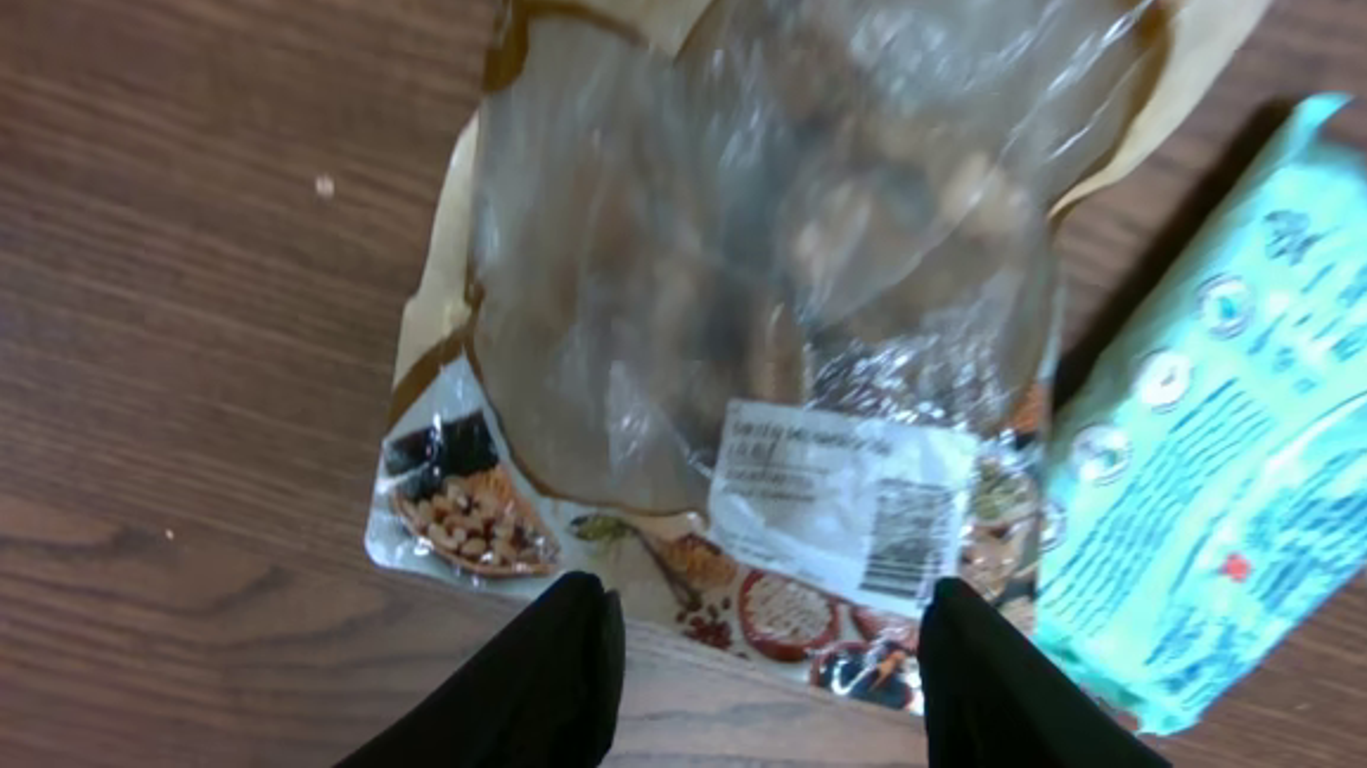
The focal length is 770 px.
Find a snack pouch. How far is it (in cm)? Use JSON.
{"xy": [759, 224], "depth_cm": 12.5}
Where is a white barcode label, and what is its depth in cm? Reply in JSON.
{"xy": [844, 477], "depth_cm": 12.6}
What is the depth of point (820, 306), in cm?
12.6
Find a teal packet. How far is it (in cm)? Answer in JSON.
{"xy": [1254, 437], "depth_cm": 15.6}
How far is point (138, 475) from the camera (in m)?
0.190
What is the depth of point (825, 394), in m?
0.127
